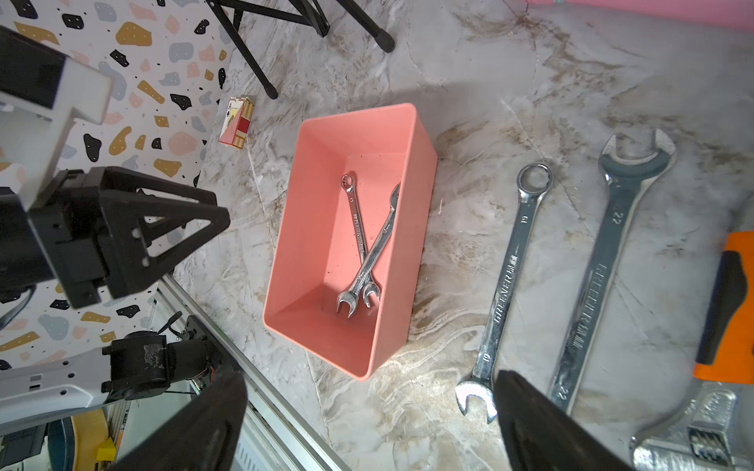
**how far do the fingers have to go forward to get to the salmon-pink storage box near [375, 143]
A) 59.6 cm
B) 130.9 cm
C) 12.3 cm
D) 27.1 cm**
D

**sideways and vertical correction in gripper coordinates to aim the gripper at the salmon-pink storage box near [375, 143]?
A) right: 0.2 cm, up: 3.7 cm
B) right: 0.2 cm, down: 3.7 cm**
A

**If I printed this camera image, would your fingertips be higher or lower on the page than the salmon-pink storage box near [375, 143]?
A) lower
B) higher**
A

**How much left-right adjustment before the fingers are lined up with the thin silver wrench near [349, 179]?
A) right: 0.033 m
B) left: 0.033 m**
B

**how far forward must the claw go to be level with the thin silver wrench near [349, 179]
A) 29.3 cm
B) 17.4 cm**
A

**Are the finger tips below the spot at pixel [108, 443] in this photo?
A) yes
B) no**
B

